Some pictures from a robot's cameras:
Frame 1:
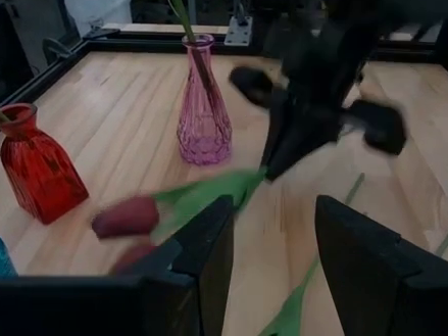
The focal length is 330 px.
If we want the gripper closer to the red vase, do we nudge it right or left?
Left.

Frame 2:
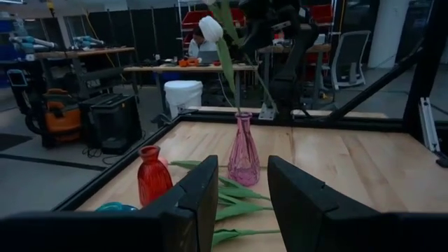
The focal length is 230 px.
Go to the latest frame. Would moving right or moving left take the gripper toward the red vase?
Left.

